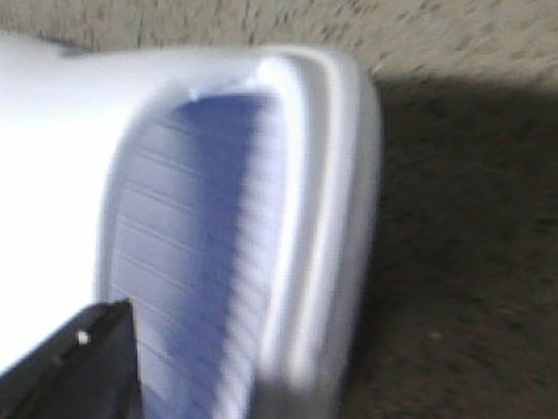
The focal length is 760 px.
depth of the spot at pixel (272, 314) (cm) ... 12
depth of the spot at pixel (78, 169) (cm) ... 14
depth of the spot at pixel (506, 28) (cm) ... 19
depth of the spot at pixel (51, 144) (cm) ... 15
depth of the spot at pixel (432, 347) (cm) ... 19
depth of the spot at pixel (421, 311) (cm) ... 19
